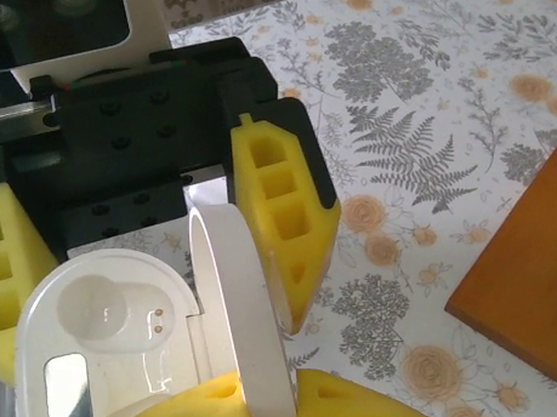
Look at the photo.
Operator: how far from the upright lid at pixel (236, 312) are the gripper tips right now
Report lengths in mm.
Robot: ~27 mm
